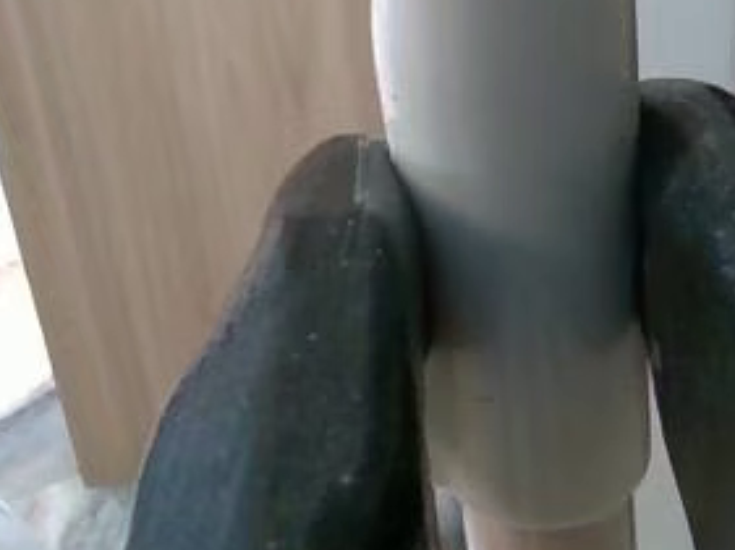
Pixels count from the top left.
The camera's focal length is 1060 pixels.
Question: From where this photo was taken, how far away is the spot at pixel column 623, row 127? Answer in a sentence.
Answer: The camera's distance to the spot at pixel column 623, row 127 comes out to 8.1 cm.

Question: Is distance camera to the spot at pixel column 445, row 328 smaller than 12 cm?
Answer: yes

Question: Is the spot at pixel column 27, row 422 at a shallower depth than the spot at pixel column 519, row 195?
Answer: no

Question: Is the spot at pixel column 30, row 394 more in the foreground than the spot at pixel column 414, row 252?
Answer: no

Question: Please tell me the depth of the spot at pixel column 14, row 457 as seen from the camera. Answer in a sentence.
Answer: Relative to the camera, the spot at pixel column 14, row 457 sits at a depth of 136.5 cm.

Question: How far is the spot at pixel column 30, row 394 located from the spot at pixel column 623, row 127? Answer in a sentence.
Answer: The straight-line distance between the spot at pixel column 30, row 394 and the spot at pixel column 623, row 127 is 149.0 cm.

